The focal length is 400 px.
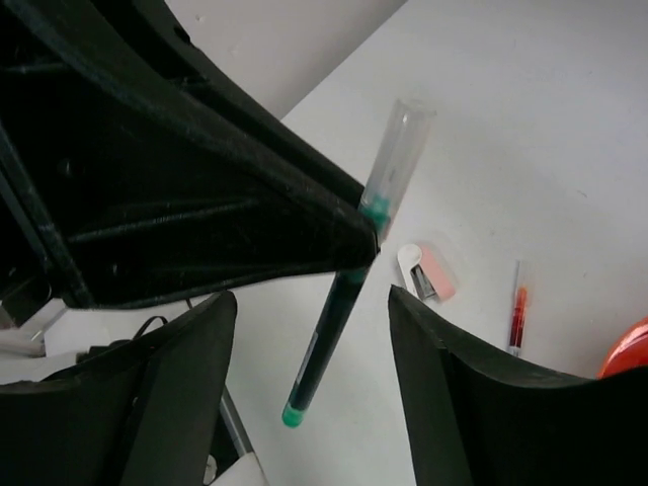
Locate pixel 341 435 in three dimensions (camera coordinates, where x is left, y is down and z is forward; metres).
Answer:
(-0.015, 0.186, 0.388)

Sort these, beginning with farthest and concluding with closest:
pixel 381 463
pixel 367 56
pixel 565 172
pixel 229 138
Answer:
pixel 367 56 > pixel 565 172 > pixel 381 463 > pixel 229 138

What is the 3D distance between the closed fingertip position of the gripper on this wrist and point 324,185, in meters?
0.048

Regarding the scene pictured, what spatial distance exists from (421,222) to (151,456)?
0.392 meters

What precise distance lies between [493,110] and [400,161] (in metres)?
0.412

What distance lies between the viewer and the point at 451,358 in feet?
0.270

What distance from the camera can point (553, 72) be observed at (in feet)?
1.441

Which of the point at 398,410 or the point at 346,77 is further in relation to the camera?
the point at 346,77

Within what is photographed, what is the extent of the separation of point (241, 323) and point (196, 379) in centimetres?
40.3

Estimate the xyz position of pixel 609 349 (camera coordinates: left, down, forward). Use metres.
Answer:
(-0.228, 0.084, 0.319)

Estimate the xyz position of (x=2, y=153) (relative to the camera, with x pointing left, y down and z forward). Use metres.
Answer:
(0.071, -0.020, 0.087)

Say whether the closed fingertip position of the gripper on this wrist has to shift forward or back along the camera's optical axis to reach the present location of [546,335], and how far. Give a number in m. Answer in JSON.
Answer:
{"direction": "forward", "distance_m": 0.194}

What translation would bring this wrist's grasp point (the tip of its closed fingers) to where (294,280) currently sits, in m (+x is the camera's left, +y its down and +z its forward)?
(0.034, 0.024, 0.340)

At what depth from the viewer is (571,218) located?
37.1cm

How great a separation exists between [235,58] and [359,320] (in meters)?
0.410

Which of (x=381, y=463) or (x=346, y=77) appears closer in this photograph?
(x=381, y=463)

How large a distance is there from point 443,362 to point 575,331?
0.316m

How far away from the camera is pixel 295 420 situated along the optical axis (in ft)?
0.566

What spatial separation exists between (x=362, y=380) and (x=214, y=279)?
321 millimetres

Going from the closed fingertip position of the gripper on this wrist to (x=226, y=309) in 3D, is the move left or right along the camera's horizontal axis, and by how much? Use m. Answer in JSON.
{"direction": "left", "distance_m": 0.029}

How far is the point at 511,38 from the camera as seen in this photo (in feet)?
1.583

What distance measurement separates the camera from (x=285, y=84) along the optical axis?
631 mm

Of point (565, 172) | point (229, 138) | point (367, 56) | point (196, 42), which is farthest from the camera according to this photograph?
point (367, 56)

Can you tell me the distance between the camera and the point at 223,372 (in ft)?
0.439

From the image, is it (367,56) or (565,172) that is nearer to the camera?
(565,172)

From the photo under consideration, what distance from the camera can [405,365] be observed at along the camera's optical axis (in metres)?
0.124

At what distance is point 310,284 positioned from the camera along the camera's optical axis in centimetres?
47.6
